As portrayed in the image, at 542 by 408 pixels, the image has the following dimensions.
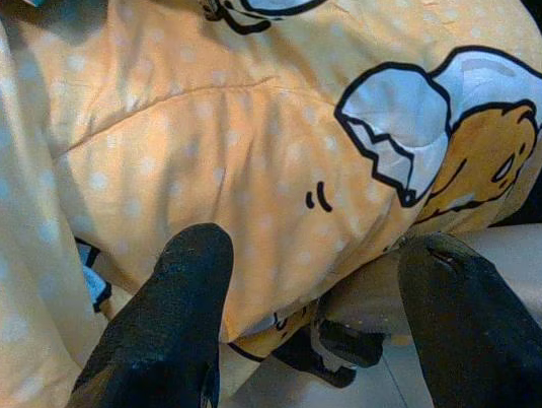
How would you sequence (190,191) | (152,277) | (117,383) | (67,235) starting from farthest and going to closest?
(190,191)
(67,235)
(152,277)
(117,383)

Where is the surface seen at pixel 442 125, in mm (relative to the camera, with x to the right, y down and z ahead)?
(146, -67, 346)

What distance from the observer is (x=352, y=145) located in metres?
0.316

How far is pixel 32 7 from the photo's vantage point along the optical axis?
268mm

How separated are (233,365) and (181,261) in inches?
17.41

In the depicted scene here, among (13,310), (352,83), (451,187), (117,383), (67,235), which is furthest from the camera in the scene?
(451,187)

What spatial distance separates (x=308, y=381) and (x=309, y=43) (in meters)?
0.681

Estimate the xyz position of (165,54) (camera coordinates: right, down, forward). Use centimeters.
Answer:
(-6.9, -9.9, 27.6)

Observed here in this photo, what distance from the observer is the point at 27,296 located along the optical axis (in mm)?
190

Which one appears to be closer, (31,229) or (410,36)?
(31,229)

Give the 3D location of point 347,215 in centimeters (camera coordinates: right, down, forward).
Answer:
(6.3, 1.0, 33.3)

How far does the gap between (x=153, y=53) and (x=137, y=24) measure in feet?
0.077

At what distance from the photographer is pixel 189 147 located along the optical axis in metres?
0.269

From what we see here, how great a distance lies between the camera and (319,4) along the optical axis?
327mm

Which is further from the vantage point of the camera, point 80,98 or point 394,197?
point 394,197

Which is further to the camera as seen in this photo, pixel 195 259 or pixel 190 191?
pixel 190 191

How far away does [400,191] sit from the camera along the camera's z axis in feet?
1.129

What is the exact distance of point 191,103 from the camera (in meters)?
0.275

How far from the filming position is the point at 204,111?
0.908ft

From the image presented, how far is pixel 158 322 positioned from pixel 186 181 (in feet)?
0.684

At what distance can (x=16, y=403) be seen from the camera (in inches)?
6.64

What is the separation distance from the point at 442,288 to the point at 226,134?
220mm

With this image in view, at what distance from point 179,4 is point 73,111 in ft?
0.358
